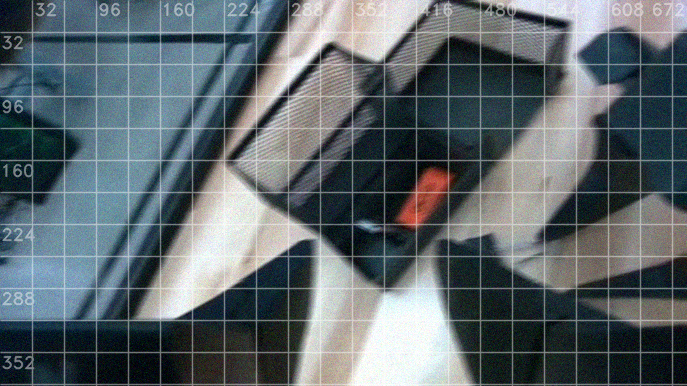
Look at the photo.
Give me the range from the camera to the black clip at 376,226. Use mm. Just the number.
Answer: 261
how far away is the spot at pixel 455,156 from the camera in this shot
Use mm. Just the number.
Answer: 231
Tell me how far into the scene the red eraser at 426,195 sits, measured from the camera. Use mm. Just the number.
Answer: 255
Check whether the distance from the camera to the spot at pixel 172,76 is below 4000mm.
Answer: yes
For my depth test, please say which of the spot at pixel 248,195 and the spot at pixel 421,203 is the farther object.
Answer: spot at pixel 248,195
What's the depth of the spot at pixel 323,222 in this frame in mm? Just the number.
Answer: 255
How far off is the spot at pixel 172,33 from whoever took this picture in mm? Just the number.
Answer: 2235
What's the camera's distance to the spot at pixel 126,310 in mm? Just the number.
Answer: 331
